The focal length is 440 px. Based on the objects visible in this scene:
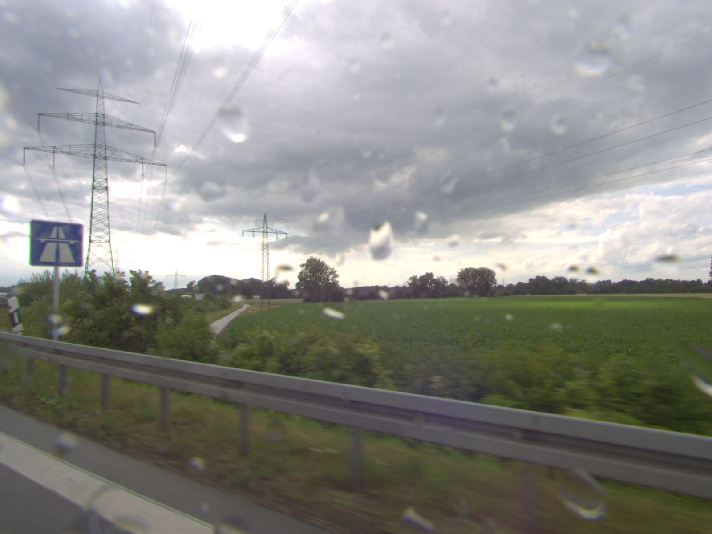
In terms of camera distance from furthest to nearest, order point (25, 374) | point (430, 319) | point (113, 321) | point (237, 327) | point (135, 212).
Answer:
point (430, 319) → point (237, 327) → point (113, 321) → point (135, 212) → point (25, 374)

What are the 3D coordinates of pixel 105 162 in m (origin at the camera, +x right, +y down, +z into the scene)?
(-4.97, -1.99, 9.08)

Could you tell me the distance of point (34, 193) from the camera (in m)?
8.75

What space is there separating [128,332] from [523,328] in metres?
44.1

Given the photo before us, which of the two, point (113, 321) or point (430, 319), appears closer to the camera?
point (113, 321)

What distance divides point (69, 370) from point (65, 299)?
3.02 metres

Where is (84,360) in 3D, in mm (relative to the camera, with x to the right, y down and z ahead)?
(-3470, 1165, 5820)

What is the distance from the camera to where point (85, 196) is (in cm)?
928

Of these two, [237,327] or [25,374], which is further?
[237,327]

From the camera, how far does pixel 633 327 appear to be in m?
44.8

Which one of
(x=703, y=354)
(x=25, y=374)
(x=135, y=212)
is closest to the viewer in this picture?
(x=25, y=374)

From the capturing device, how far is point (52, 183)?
8941 mm

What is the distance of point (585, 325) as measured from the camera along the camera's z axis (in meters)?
51.4

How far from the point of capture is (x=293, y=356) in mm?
10002

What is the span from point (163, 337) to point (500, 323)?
51.7 m

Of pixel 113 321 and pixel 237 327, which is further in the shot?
pixel 237 327

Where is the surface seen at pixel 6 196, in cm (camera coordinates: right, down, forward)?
(-629, -121, 832)

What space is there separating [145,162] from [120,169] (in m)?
0.49

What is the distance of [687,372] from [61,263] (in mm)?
25198

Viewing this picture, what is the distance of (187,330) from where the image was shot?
9.46 metres

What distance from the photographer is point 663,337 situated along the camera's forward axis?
123 ft

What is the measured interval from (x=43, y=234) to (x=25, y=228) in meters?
0.46

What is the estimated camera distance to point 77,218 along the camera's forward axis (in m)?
9.08
